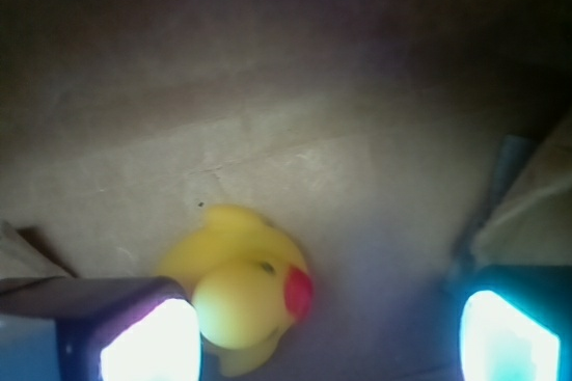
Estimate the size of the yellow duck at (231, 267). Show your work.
Physical size ~ 3.3 cm
Opposite edges: (204, 226), (278, 339)
Size in the image = sqrt((278 - 204)**2 + (339 - 226)**2) = 135 px
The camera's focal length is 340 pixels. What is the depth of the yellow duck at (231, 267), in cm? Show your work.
Distance from the camera = focal length * physical size / size in the image = 340 * 3.3 / 135 = 8.3 cm
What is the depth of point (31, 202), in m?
0.084
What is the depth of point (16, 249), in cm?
8.1
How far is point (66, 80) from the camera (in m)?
0.077
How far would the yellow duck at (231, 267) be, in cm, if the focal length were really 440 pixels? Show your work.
Distance from the camera = focal length * physical size / size in the image = 440 * 3.3 / 135 = 10.8 cm
